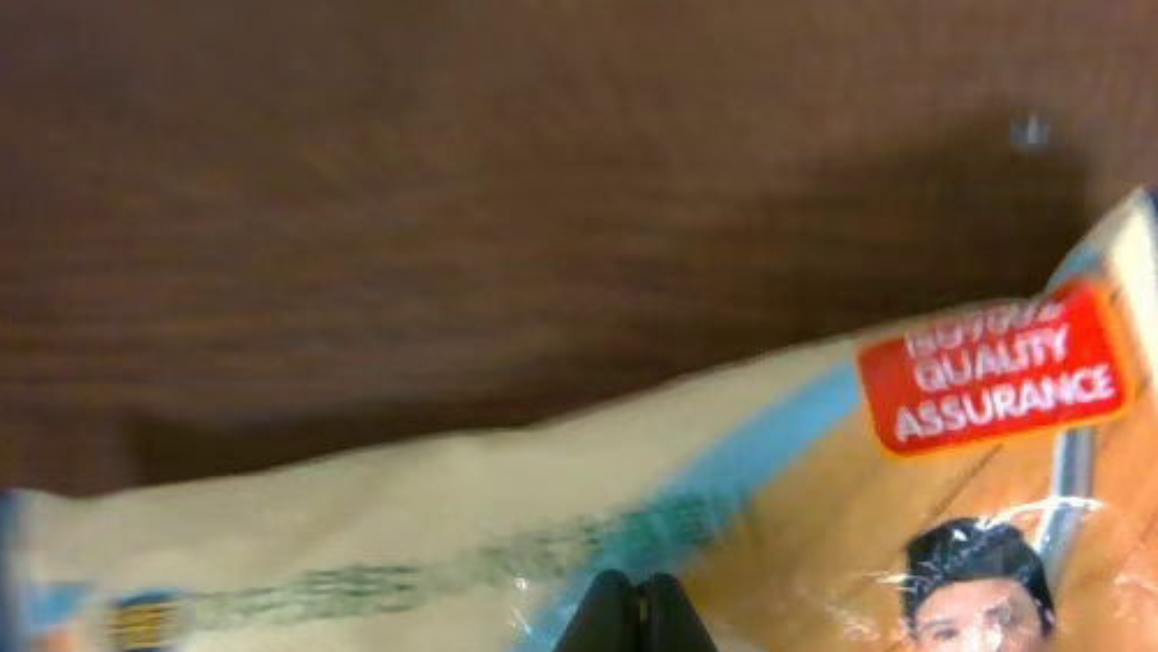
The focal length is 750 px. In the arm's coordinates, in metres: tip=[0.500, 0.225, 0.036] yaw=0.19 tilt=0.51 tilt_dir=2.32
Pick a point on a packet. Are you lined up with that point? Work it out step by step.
Packet: pixel (914, 495)
Going straight down, the gripper lands at: (694, 535)
Offset right in the image ≈ 0.033 m
Offset up in the image ≈ 0.014 m
Image right, in the arm's axes = (cos(yaw), sin(yaw)) = (cos(0.19), sin(0.19)) = (0.982, 0.189)
Image up, in the arm's axes = (-sin(yaw), cos(yaw)) = (-0.189, 0.982)
Move = offset right × image right + offset up × image up = 0.033 × (0.982, 0.189) + 0.014 × (-0.189, 0.982) = (0.030, 0.020) m
Target = tip + move = (0.500, 0.225) + (0.030, 0.020) = (0.530, 0.245) m
Length of the move = √(0.030² + 0.020²) = 0.036 m
Lined up (within 0.02 m)? 0.036 ≥ 0.02, so no
